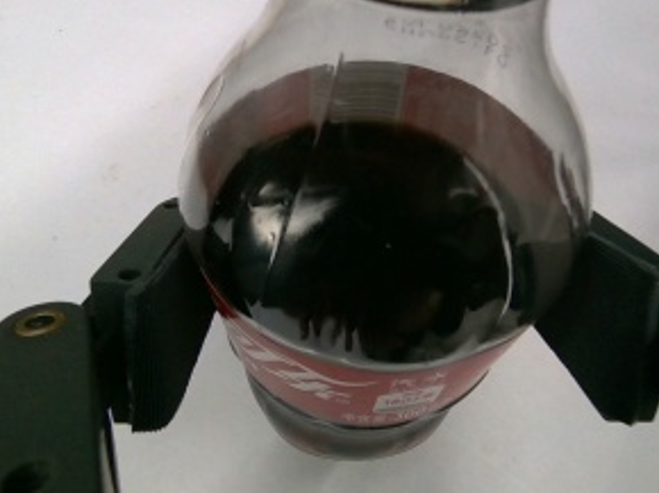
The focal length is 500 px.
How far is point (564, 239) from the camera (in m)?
0.079
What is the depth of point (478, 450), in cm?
18.2
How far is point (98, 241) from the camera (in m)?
0.221
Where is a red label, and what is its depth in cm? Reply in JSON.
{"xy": [351, 396], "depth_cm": 8.5}
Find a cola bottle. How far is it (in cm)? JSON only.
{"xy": [387, 171], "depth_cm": 6.8}
